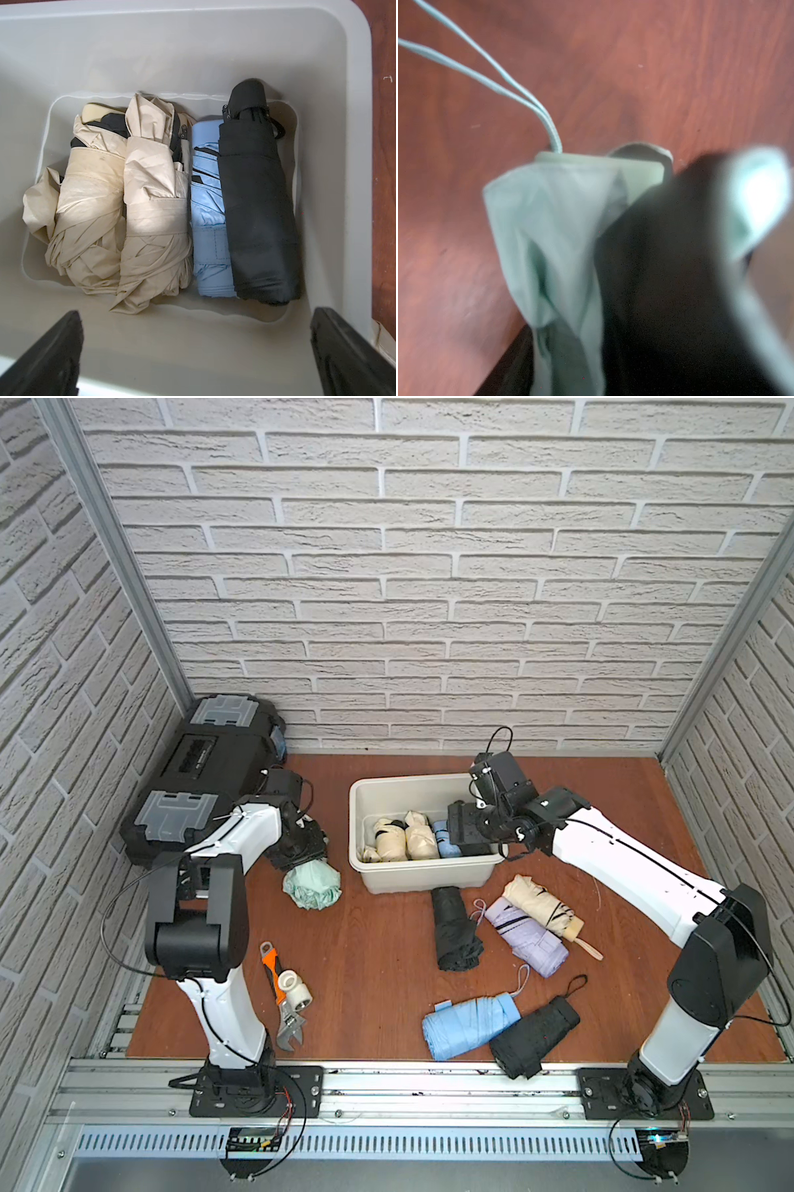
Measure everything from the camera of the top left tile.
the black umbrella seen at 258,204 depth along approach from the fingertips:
10.0 centimeters.
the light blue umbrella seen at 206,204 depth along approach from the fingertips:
14.4 centimeters.
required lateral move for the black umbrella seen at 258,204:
Right.
